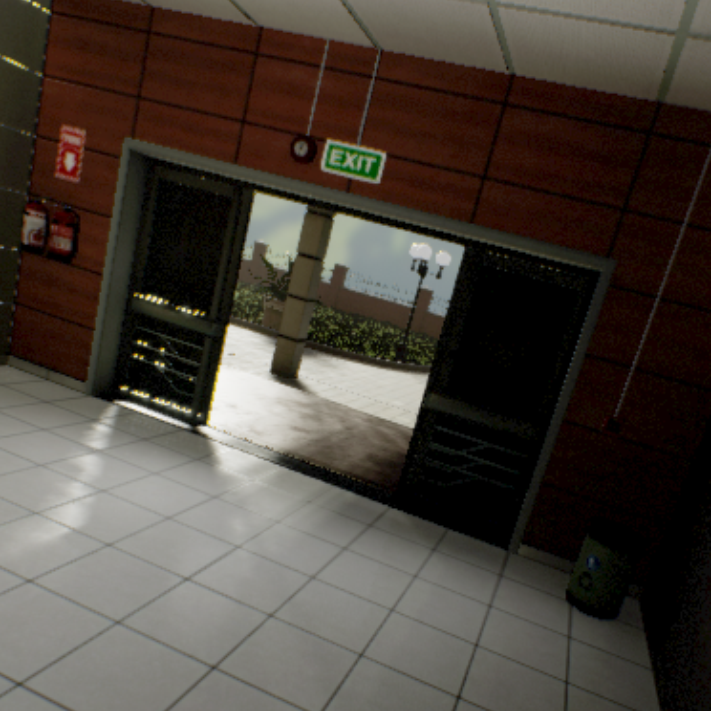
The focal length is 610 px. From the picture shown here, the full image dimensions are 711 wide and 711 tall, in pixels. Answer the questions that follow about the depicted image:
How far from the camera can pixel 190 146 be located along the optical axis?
5.37m

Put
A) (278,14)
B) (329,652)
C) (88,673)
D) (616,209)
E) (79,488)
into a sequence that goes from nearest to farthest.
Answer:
(88,673)
(329,652)
(79,488)
(616,209)
(278,14)

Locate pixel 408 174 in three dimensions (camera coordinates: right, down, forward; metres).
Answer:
(0.41, -1.31, 4.72)

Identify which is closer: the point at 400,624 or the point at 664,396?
the point at 400,624

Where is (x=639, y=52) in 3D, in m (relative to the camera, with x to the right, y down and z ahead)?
(1.59, -1.66, 3.49)

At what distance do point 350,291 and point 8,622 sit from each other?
28.3 metres

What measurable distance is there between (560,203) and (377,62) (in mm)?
1720

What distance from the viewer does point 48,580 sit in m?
2.90

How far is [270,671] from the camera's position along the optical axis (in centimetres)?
258

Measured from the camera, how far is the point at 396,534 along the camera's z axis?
4.35 metres

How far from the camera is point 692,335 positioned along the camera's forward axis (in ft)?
13.3

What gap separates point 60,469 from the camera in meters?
4.14

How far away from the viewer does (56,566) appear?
302cm

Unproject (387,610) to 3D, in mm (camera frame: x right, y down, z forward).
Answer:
(183, 1437, 3279)

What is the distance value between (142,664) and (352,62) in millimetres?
4260

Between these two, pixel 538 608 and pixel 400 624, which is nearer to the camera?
pixel 400 624

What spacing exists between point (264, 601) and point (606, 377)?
2.77 m

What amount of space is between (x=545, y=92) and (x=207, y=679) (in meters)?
4.14

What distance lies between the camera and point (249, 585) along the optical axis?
10.6 ft

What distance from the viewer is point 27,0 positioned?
558cm

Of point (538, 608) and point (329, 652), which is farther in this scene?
point (538, 608)

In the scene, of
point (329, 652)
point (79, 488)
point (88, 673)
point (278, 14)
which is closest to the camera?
point (88, 673)

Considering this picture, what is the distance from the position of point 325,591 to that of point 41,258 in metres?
4.35
